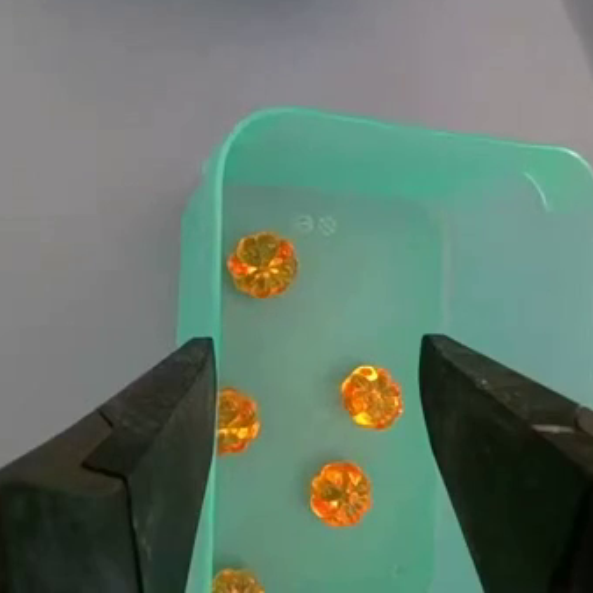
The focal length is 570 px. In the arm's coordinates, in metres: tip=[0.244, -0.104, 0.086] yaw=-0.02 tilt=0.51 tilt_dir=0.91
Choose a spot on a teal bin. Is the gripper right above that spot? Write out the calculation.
Teal bin: pixel (442, 223)
Spot straight below the gripper: (209, 340)
Offset right in the image ~ 0.095 m
Offset up in the image ~ 0.045 m
Image right, in the arm's axes = (cos(yaw), sin(yaw)) = (cos(-0.02), sin(-0.02)) = (1.000, -0.020)
Image up, in the arm's axes = (-sin(yaw), cos(yaw)) = (0.020, 1.000)
Move = offset right * image right + offset up * image up = 0.095 * (1.000, -0.020) + 0.045 * (0.020, 1.000) = (0.096, 0.043) m
Target = tip + move = (0.244, -0.104) + (0.096, 0.043) = (0.340, -0.061) m
Length of the move = sqrt(0.096**2 + 0.043**2) = 0.105 m
Lined up (within 0.02 m)? 0.105 >= 0.02, so no
